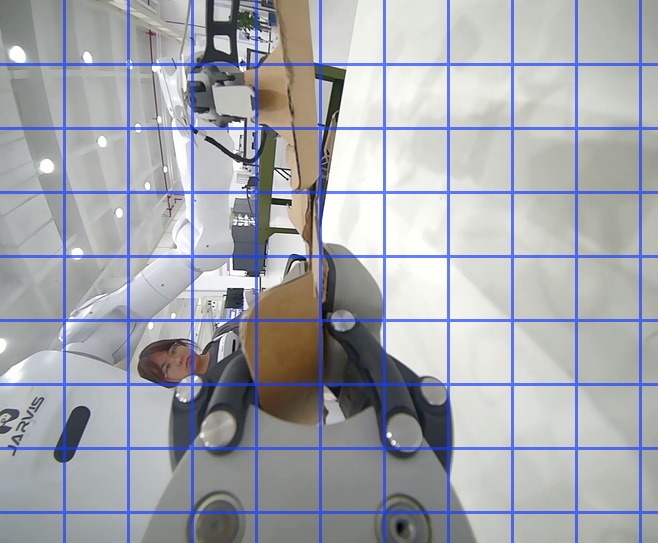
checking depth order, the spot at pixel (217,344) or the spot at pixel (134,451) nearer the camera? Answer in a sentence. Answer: That would be the spot at pixel (134,451).
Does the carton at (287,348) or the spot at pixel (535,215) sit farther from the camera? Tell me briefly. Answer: Probably the spot at pixel (535,215).
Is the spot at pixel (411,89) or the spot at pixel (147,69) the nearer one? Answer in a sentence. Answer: The closer one is the spot at pixel (411,89).
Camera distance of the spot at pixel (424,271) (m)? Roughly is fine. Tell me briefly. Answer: Around 0.31 meters.
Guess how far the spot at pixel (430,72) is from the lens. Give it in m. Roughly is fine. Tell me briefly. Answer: About 0.28 meters.
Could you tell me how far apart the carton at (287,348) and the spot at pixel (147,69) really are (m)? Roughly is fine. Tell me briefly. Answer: Roughly 8.48 meters in a straight line.
